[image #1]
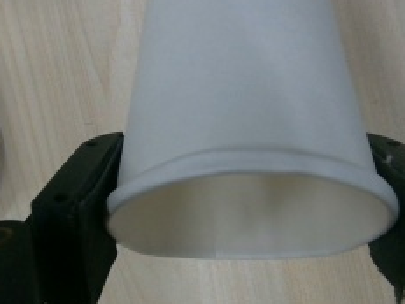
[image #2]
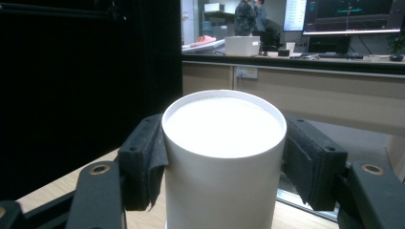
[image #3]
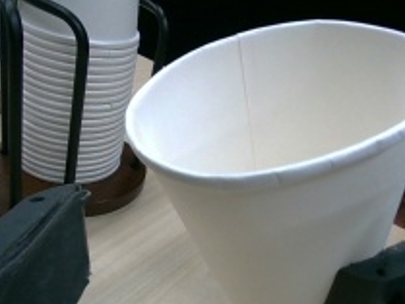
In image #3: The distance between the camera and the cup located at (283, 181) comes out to 0.087 meters.
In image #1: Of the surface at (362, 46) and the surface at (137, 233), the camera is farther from the surface at (362, 46).
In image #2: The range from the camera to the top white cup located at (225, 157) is 0.071 meters.
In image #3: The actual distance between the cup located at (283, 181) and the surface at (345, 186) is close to 0.016 meters.
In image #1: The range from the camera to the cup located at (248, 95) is 0.062 meters.
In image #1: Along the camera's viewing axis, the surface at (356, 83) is 0.170 meters out.
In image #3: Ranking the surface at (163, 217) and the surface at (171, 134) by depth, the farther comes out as the surface at (163, 217).
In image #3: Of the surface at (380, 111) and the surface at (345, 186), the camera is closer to the surface at (345, 186).
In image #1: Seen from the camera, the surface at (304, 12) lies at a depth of 0.074 meters.
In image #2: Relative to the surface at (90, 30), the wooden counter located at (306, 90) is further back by 0.196 meters.
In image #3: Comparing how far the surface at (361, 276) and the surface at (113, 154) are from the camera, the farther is the surface at (113, 154).
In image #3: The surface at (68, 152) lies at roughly 0.257 meters from the camera.
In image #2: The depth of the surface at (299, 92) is 1.330 meters.
